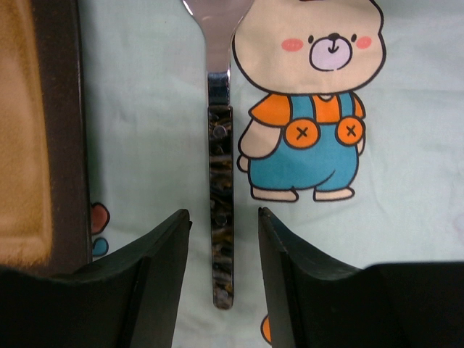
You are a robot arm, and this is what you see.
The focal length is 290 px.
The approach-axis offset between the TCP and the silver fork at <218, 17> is sixty-three millimetres.
